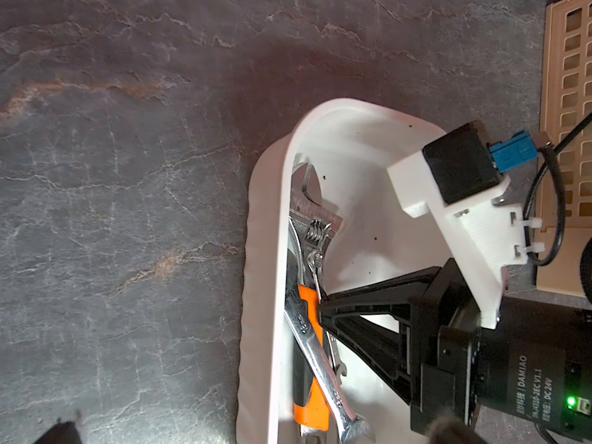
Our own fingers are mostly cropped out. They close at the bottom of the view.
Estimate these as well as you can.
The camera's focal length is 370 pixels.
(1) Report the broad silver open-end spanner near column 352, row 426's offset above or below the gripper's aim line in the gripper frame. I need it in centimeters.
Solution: 15.8 centimeters down.
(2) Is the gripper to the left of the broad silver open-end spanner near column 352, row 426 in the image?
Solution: Yes.
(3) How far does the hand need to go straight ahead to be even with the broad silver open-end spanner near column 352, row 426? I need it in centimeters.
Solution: 11.9 centimeters.
